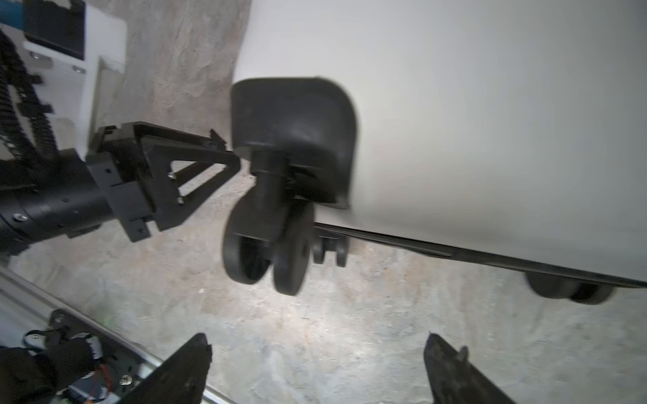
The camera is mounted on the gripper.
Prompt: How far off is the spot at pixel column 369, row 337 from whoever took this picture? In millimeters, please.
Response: I'd estimate 313 millimeters.

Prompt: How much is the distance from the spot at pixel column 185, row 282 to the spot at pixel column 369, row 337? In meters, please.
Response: Straight line: 0.298 meters.

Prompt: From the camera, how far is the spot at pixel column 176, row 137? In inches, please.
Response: 7.6 inches.

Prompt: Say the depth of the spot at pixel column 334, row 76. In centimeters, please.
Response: About 9.8 centimeters from the camera.

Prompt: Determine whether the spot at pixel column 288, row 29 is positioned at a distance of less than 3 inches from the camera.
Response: No.

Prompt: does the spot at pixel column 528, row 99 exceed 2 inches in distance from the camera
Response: Yes.

